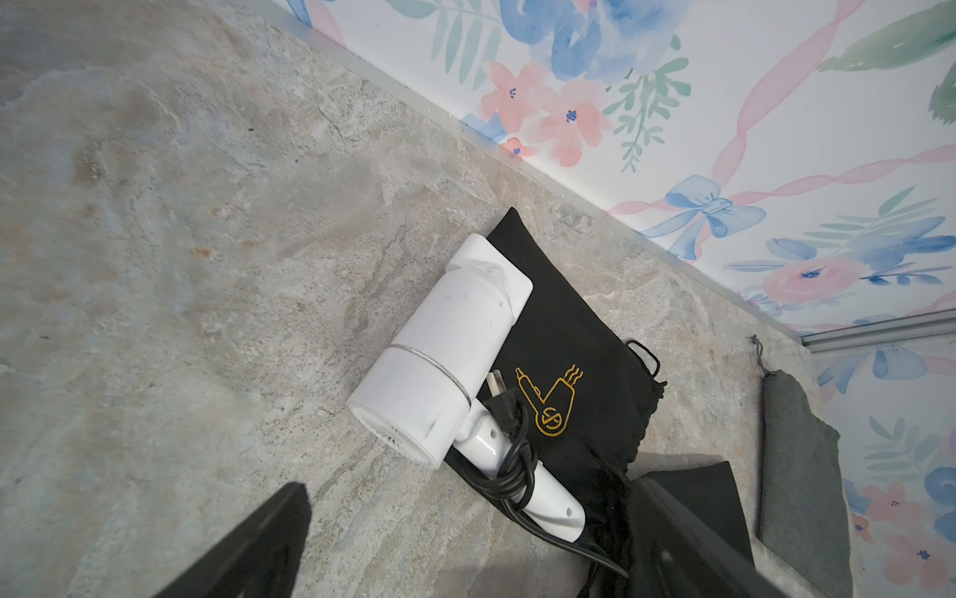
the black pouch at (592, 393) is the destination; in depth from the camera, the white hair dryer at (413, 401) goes farther
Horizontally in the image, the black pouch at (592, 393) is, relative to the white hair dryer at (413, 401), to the right.
